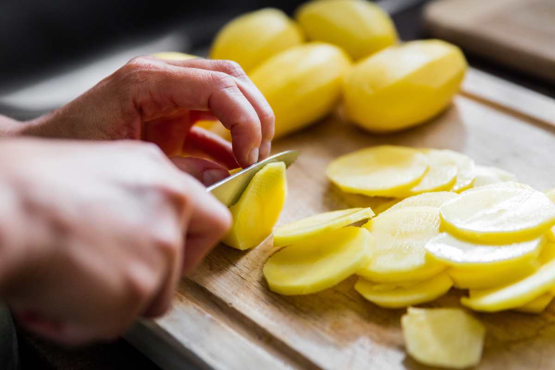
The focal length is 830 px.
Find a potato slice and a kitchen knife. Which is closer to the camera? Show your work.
Potato slice: pixel (481, 252), depth: about 45.6 cm
Kitchen knife: pixel (244, 178), depth: about 50.3 cm
Comparison: 45.6 < 50.3
Closer to the camera: potato slice
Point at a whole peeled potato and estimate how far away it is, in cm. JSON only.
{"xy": [403, 84], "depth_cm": 59.2}
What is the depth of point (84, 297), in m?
0.355
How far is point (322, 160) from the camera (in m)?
0.611
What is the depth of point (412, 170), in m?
0.549
